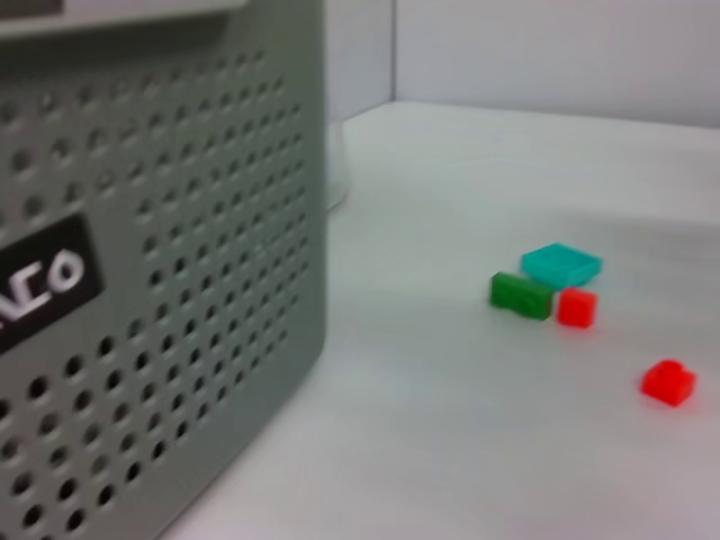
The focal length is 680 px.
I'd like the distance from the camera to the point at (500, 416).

27.7cm

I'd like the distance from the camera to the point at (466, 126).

72.1cm

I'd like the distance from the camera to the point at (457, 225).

46.8cm

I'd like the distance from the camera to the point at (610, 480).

24.4cm

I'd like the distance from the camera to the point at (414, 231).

45.8cm

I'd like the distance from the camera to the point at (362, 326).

34.3cm

